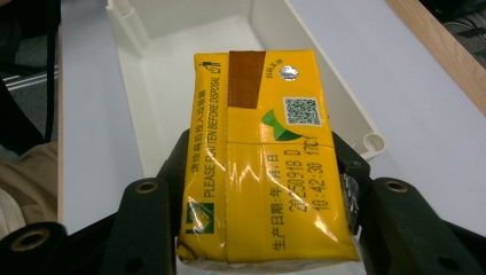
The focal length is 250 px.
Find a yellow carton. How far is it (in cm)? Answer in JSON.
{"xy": [264, 214], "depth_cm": 6.7}
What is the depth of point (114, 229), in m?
0.055
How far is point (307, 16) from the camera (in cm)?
38.1
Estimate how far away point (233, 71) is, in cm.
8.6
